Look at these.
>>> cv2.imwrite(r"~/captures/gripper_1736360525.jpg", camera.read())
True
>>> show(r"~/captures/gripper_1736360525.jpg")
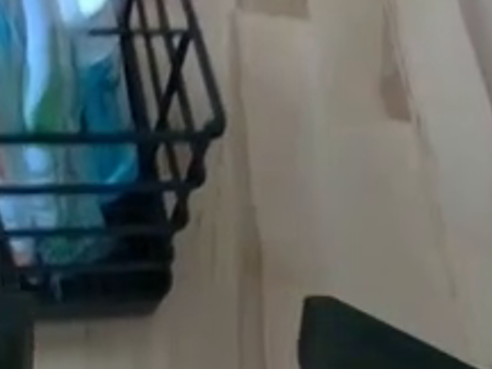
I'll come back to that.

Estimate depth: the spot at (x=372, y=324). 97 millimeters
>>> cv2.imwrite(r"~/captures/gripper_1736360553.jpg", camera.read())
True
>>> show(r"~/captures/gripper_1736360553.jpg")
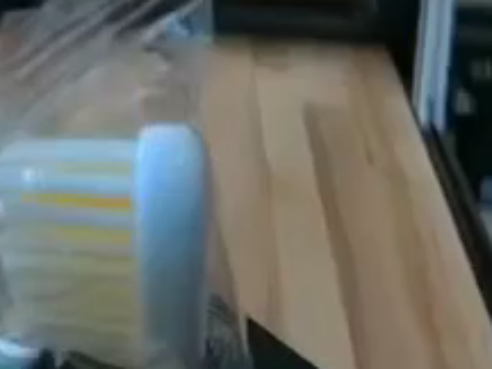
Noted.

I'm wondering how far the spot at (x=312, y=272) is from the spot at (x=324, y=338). 53 millimeters
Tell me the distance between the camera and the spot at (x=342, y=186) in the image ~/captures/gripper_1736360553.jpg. 577 millimeters
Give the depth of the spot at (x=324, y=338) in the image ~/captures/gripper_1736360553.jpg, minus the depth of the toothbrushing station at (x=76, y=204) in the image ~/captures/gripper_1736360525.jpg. 248 millimeters
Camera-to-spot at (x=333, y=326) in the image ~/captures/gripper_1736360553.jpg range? 477 millimeters
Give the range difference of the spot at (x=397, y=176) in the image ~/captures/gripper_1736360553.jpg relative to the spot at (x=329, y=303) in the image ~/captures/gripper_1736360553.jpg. 108 millimeters
